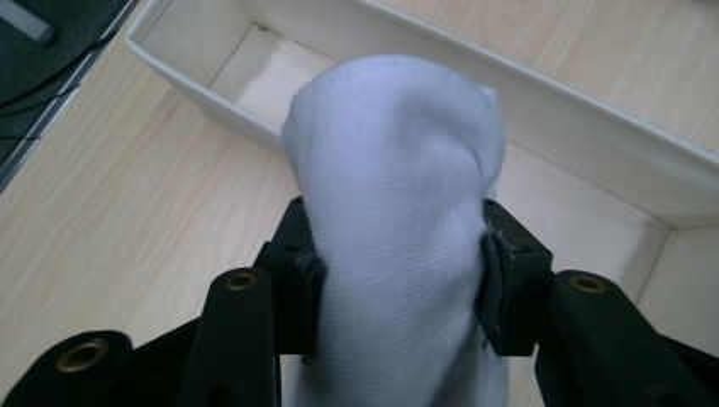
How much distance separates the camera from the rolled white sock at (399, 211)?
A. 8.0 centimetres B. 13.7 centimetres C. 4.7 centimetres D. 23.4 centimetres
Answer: A
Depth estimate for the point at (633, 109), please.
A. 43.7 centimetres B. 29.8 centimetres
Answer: B
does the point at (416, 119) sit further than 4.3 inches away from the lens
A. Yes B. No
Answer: B
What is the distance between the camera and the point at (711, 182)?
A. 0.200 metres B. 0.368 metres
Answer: A
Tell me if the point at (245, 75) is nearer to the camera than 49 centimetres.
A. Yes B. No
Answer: A
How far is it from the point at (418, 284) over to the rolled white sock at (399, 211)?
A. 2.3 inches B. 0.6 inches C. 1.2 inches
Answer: B
